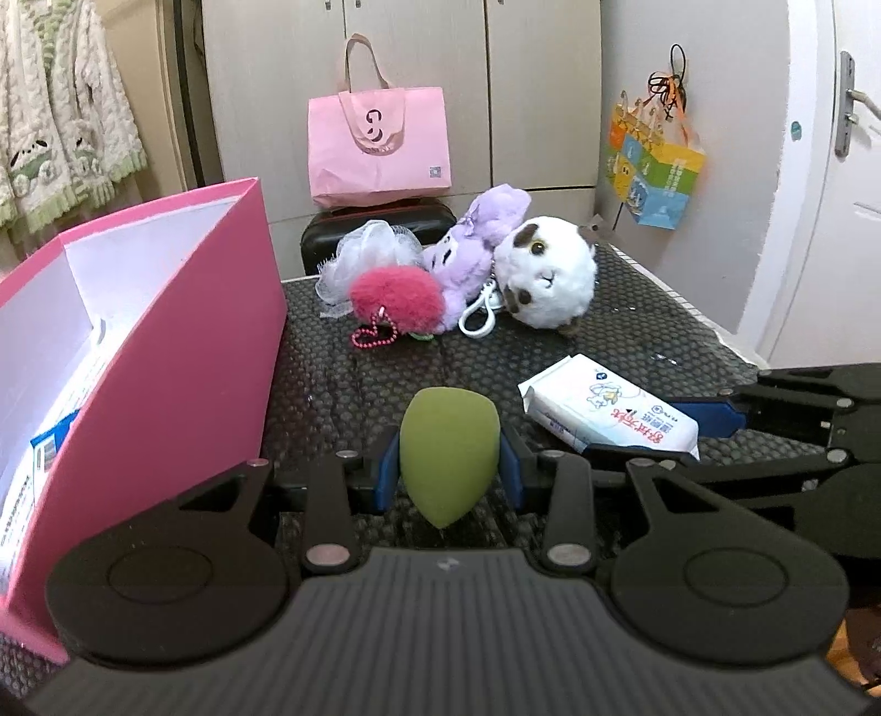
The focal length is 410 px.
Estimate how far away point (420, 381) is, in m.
0.24
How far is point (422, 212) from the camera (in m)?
0.88
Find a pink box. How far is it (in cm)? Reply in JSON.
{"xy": [179, 277], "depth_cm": 12.4}
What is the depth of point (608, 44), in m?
0.88
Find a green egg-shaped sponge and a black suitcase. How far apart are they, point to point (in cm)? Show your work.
Green egg-shaped sponge: pixel (451, 431), depth: about 13.6 cm
Black suitcase: pixel (429, 220), depth: about 87.1 cm
Gap across the image: about 29.5 cm
Depth gap = 87.1 - 13.6 = 73.5 cm
Distance = sqrt(gap across the image^2 + depth gap^2) = sqrt(29.5^2 + 73.5^2) = 79.2 cm
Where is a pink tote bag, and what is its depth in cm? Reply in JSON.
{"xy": [378, 145], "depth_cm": 82.5}
